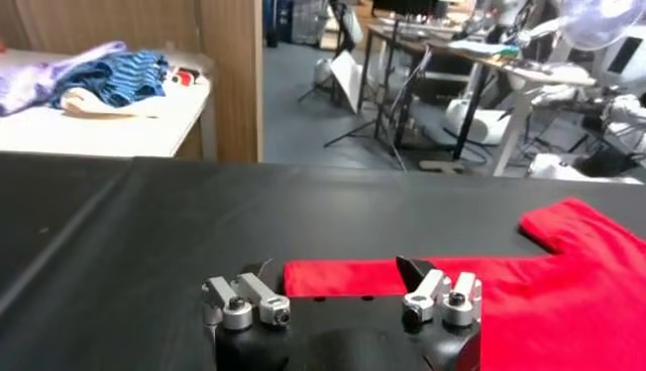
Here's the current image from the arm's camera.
**Question:** Tell me the distance from the camera to the spot at pixel (452,49).
**Answer:** ~179.2 centimeters

**Question:** Who is nearer to the camera, the spot at pixel (164,41) or the spot at pixel (248,111)?
**Answer:** the spot at pixel (248,111)

**Question:** What's the camera's distance to the spot at pixel (143,84)?
**Answer:** ~64.4 centimeters

**Question:** The spot at pixel (248,111) from the spot at pixel (515,265), distance?
**Answer:** ~75.8 centimeters

